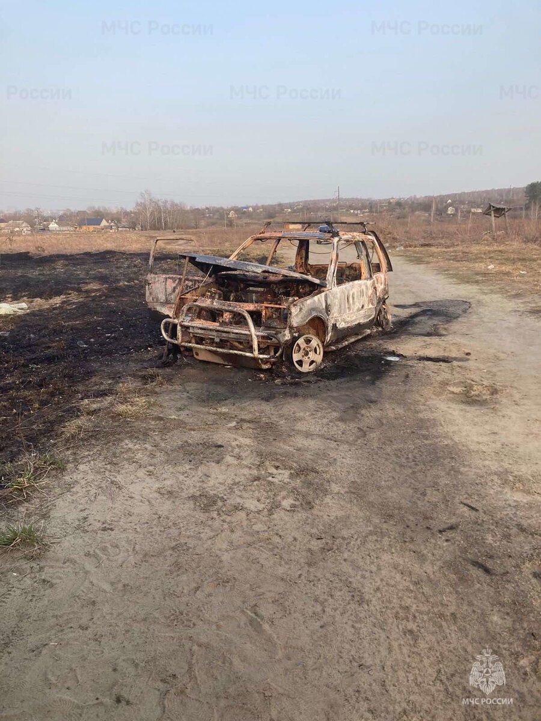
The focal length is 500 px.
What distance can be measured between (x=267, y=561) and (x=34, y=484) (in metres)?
1.88

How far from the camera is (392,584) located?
2711mm

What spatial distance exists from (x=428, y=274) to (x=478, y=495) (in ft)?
46.2

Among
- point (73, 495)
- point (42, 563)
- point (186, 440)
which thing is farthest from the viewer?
point (186, 440)

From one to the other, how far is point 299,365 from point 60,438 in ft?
9.70

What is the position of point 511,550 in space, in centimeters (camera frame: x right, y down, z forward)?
(143, 113, 295)

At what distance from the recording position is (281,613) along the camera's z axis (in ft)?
8.27

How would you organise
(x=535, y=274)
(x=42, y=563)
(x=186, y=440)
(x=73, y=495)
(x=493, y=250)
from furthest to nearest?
(x=493, y=250) > (x=535, y=274) > (x=186, y=440) > (x=73, y=495) > (x=42, y=563)

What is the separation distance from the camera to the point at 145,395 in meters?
5.53

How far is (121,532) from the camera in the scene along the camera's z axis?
3.15 metres

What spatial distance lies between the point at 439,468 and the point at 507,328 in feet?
17.8

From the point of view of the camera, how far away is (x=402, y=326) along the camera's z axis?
360 inches

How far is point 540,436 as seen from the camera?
14.4 ft

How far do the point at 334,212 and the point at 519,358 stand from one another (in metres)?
50.2

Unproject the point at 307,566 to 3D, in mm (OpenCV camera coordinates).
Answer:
(212, 1181, 2850)

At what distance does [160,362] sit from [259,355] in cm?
173

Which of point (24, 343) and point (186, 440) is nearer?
point (186, 440)

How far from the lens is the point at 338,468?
3.97 meters

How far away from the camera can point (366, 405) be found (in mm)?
5277

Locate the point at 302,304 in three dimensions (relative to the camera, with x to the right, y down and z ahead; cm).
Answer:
(38, -66, 594)

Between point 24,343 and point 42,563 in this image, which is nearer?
point 42,563

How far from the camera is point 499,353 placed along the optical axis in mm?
7016

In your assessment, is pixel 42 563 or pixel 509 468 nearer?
pixel 42 563
